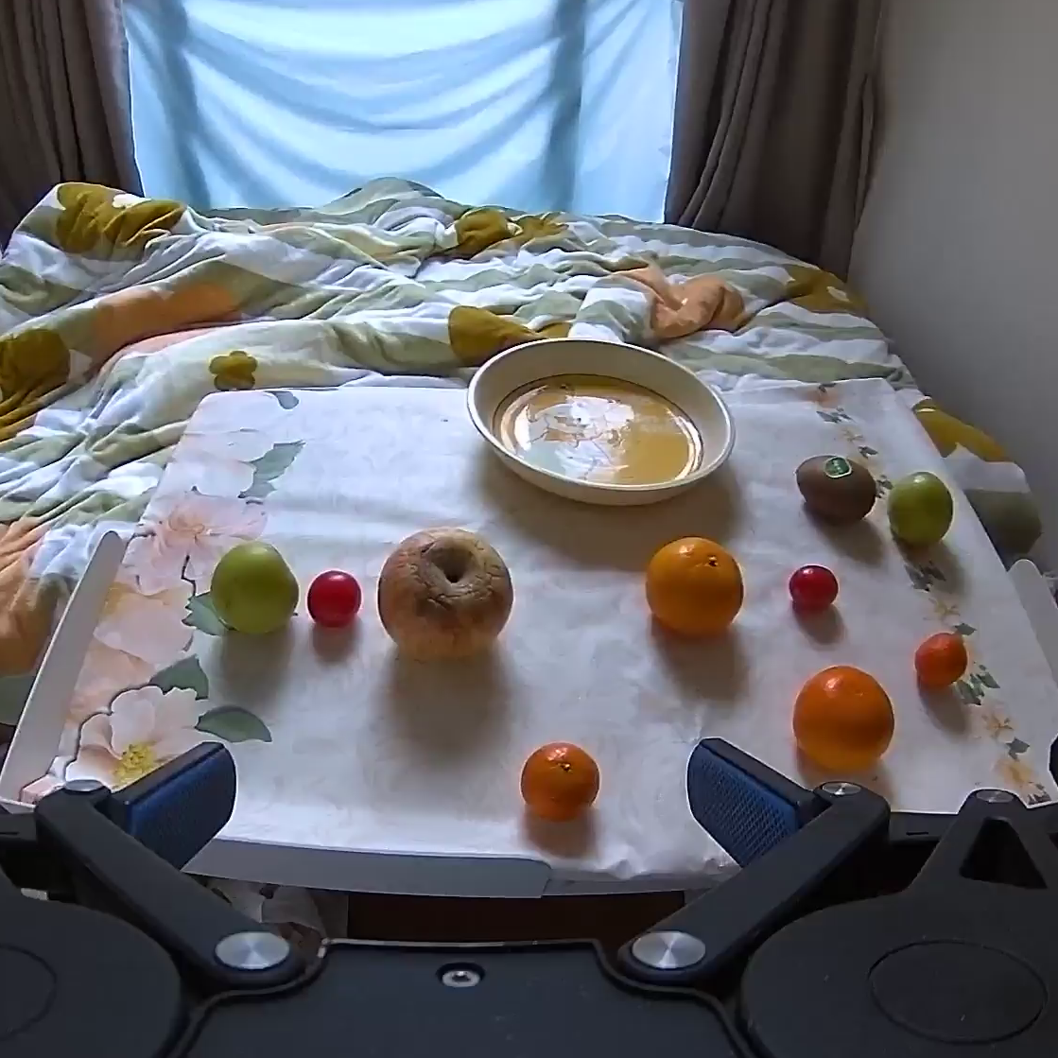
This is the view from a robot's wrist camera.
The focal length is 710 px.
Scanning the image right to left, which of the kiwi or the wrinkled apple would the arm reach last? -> The wrinkled apple
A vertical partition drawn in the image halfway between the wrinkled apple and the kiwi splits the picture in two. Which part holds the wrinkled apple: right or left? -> Left
